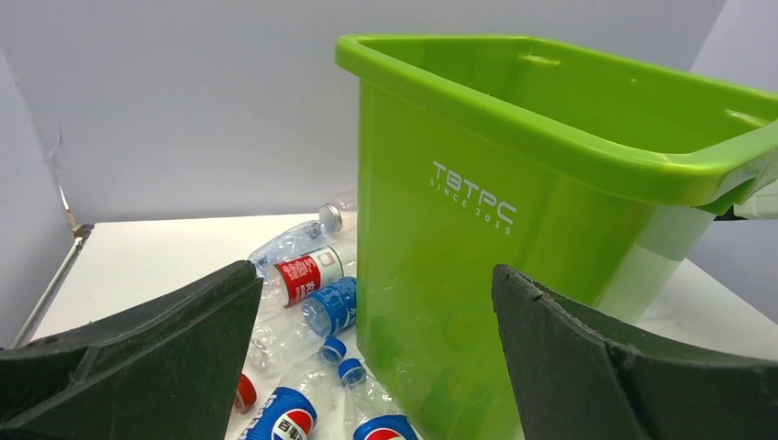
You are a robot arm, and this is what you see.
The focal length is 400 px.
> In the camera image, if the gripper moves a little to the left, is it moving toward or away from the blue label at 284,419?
Toward.
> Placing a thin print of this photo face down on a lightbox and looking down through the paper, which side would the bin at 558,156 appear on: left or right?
Left.
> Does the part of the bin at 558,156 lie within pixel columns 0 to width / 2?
No.
